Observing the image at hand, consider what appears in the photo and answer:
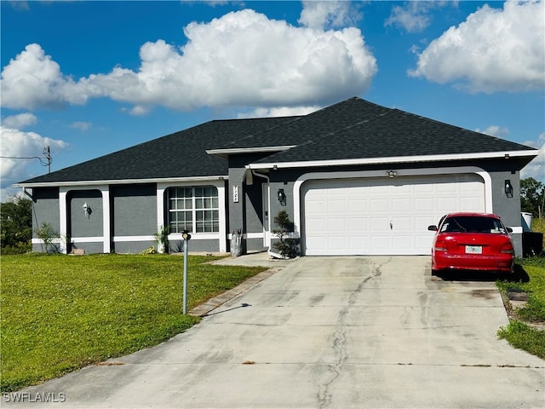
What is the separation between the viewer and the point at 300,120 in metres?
21.1

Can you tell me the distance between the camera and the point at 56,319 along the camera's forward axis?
9.30 m

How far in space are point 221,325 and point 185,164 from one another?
1366 cm

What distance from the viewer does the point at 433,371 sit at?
634cm

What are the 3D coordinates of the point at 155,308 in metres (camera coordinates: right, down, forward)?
(-2.09, 1.86, 9.90)

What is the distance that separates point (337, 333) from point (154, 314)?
325cm

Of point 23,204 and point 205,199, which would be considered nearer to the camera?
point 205,199

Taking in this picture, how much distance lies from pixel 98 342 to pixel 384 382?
13.4 ft

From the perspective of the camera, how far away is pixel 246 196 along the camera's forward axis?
20391mm

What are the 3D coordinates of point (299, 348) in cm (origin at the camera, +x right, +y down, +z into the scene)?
(36, 192, 744)

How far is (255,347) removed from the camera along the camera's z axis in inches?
298

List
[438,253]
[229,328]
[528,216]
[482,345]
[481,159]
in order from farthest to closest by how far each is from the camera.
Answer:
[528,216]
[481,159]
[438,253]
[229,328]
[482,345]

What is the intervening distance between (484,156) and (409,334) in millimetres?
8873

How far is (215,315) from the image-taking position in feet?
31.4

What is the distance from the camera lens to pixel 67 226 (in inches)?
875

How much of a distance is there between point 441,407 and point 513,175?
38.5 feet

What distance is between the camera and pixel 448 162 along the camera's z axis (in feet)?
52.0

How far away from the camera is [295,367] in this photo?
6.59 m

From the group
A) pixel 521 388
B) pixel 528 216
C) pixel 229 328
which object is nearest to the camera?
pixel 521 388

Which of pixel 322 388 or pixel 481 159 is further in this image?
pixel 481 159

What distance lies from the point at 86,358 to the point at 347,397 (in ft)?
11.6

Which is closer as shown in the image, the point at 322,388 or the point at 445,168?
the point at 322,388

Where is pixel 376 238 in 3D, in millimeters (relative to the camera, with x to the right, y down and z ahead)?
(3107, 1002, 16531)
